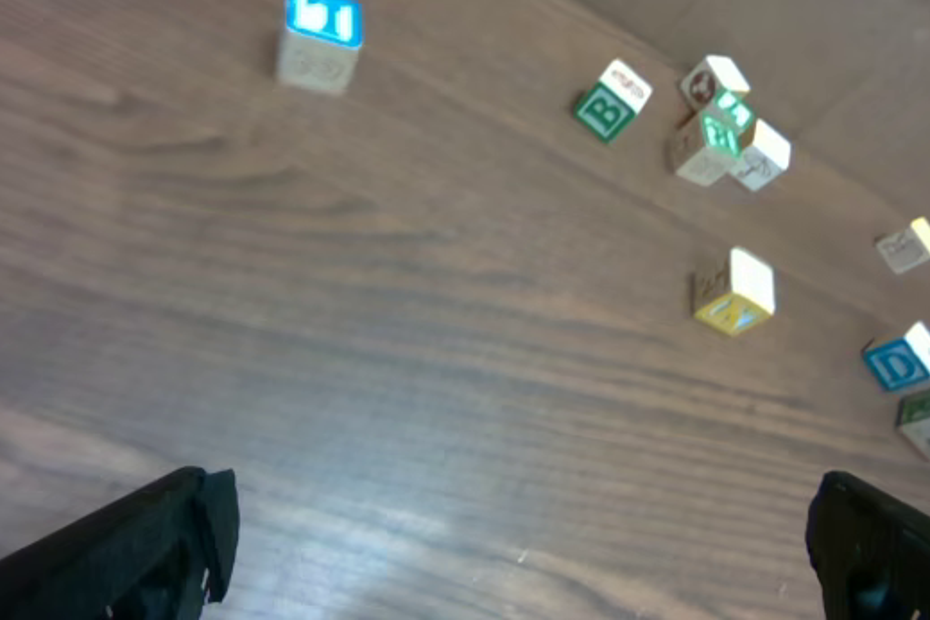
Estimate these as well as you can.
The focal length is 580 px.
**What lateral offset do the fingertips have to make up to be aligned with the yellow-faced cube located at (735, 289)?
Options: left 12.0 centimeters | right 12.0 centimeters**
right 12.0 centimeters

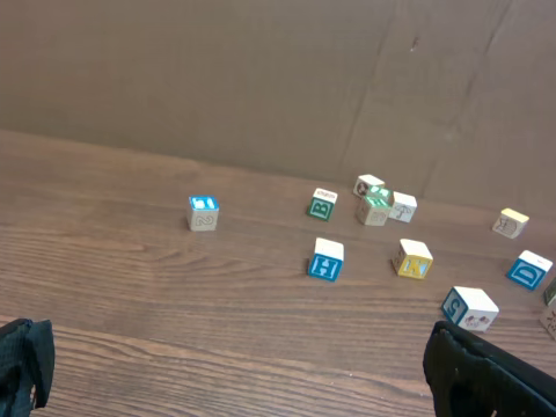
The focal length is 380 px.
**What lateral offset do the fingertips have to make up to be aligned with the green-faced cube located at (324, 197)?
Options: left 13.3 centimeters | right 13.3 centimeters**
right 13.3 centimeters

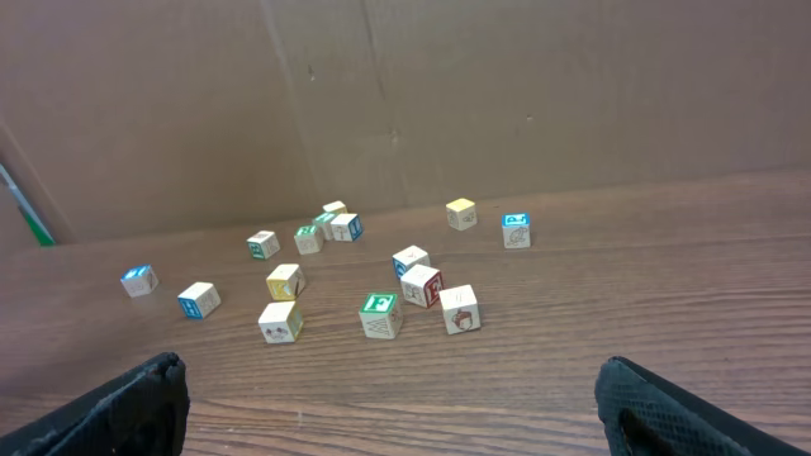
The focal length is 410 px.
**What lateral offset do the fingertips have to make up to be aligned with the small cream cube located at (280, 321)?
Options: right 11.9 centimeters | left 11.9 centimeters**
left 11.9 centimeters

